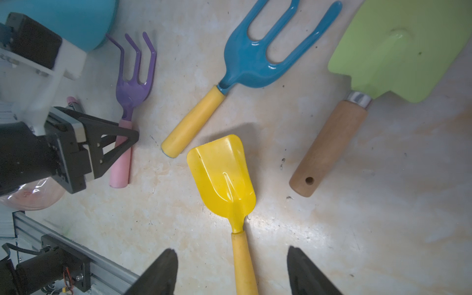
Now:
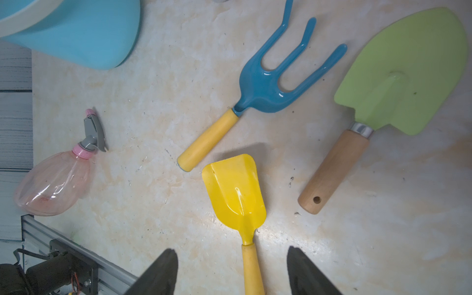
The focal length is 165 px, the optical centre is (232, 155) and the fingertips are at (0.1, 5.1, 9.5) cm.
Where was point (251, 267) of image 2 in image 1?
[241, 256]
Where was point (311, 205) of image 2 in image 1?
[303, 187]
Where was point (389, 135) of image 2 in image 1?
[389, 105]
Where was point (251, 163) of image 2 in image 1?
[238, 145]
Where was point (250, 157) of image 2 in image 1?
[237, 138]
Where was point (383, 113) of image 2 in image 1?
[384, 79]
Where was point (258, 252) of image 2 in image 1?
[249, 240]
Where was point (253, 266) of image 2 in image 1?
[243, 255]
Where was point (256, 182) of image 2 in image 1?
[244, 165]
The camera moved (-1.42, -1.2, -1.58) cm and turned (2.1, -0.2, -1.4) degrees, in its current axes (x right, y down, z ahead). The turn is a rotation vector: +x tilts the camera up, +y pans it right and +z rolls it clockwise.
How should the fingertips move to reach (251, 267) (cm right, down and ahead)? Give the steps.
Match in image 1: (241, 256)
Lens distortion: small
Without the rotation = (241, 256) rotated by (-2.1, 0.2, 1.4) degrees = (239, 265)
Disparity in x = 239 - 251 = -12 px
Pixels from centre = 239 - 232 = 7 px
Depth = (focal length * move right - pixels from centre * move ahead) / disparity = (165 * (-1.42) - 7 * (-1.58)) / (-12) = (-234.3 - (-11.06)) / (-12) = -223.24 / (-12) = 18.6 cm
Right of the camera ≈ 2.2 cm
Down from the camera ≈ 11.7 cm
From the fingertips = (right, down, depth) - fingertips = (2.2, 11.7, 18.6) - (0.1, 5.1, 9.5) = (2.1, 6.6, 9.1) cm
Between the fingers? no
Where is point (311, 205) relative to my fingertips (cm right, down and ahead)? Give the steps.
Match in image 1: (303, 187)
Lens distortion: small, but non-square pixels can throw off triangulation
Depth ≈ 15.9 cm
Right of the camera ≈ 7.6 cm
Down from the camera ≈ 4.5 cm
From the fingertips = (right, down, depth) - fingertips = (7.6, 4.5, 15.9) - (0.1, 5.1, 9.5) = (7.5, -0.6, 6.4) cm
Between the fingers? no
